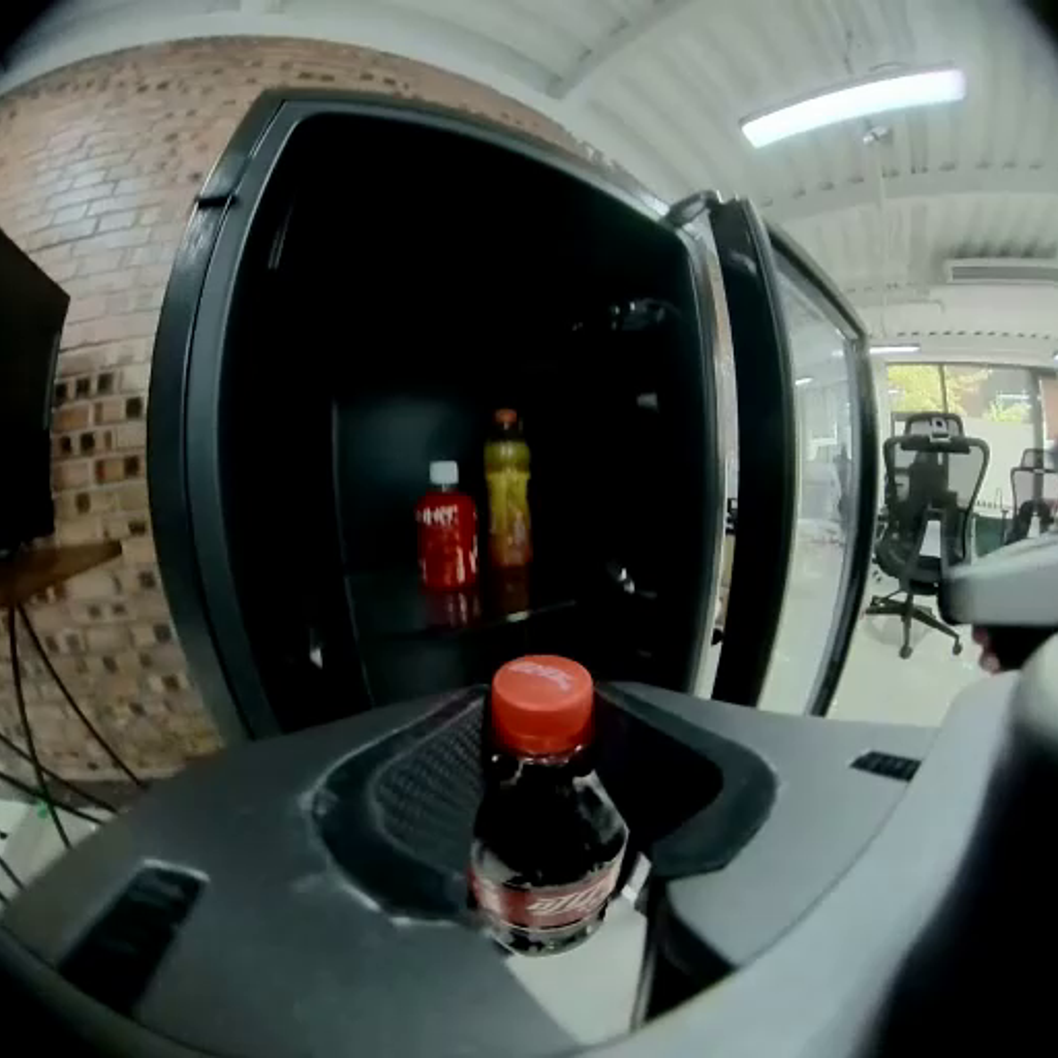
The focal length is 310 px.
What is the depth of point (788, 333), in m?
0.18
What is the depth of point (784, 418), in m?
0.19
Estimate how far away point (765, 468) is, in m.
0.21
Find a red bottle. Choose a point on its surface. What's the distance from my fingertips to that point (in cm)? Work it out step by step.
Where the fingertips would meet: pixel (551, 666), depth: about 11.0 cm
Red bottle: pixel (445, 515), depth: about 31.9 cm
Forward = object depth - fingertip depth = 31.9 - 11.0 = 20.9 cm
Right of the fingertips: about -9.6 cm
Down from the fingertips: about -6.1 cm
Total distance = sqrt(forward^2 + right^2 + down^2) = sqrt(20.9^2 + (-9.6)^2 + (-6.1)^2) = 23.8 cm
